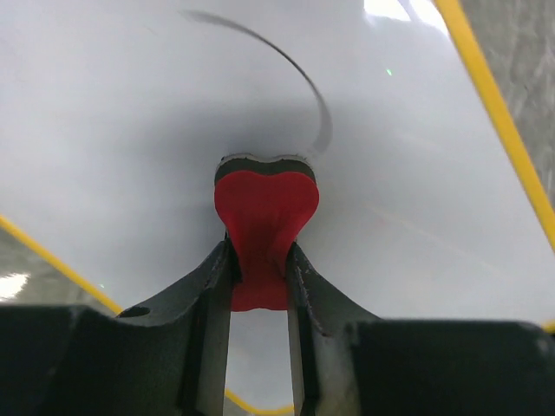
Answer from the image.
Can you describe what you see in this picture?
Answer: Black gripper fingers are around a red, bow-shaped object with a dark top edge, over a shiny white board with yellow edging and a curved dark mark on it.
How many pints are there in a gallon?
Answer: 8 pints
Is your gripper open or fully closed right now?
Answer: Partly closed, around the red object
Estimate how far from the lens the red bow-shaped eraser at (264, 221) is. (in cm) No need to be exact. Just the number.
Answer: 12
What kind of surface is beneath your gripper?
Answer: A glossy white board with yellow edges
